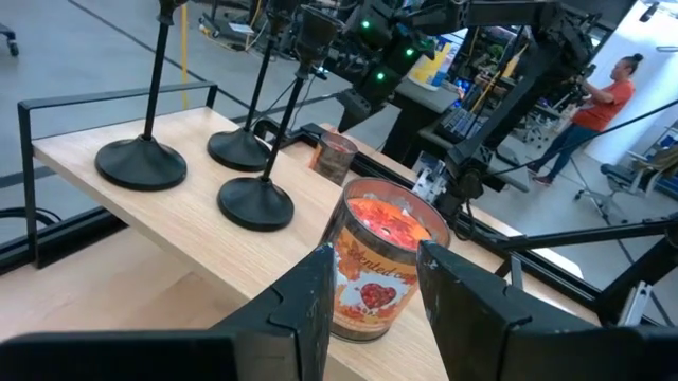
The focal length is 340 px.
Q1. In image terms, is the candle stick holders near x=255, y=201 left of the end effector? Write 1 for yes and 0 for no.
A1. 1

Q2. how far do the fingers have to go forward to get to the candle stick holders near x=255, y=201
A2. 17.6 centimetres.

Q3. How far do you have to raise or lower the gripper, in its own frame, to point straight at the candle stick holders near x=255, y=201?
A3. 5.1 centimetres down.

